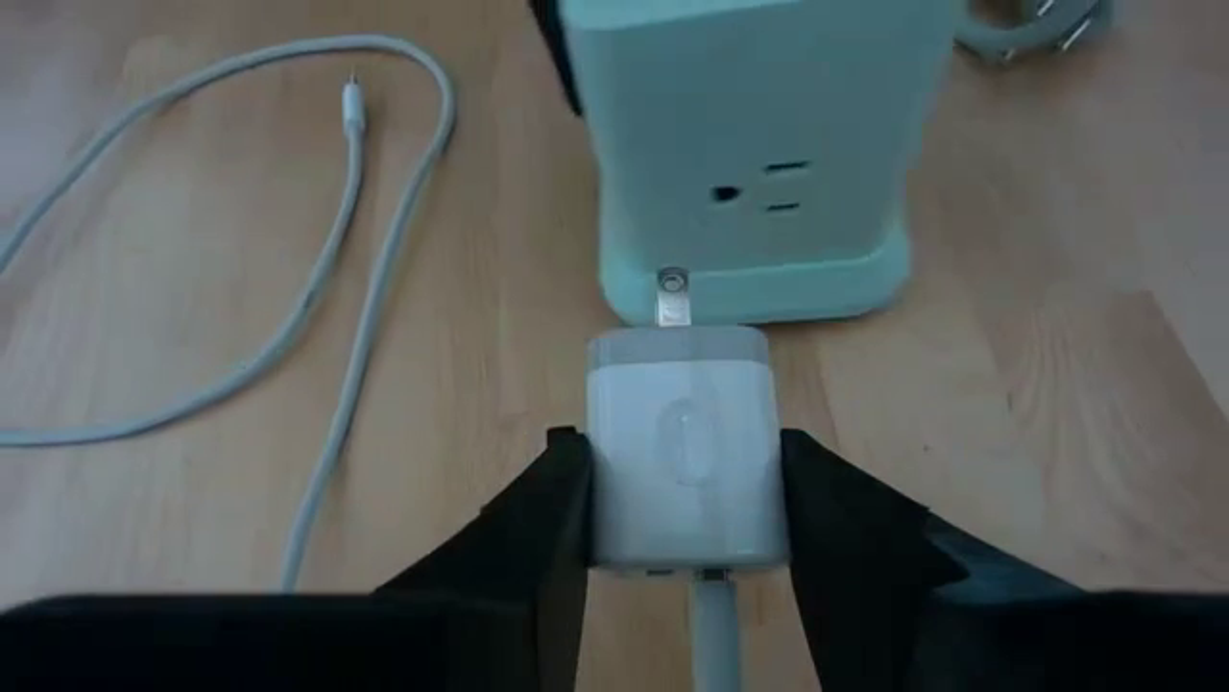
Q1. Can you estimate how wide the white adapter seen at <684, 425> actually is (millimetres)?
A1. 28 millimetres

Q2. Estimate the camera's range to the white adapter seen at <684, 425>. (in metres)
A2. 0.098 metres

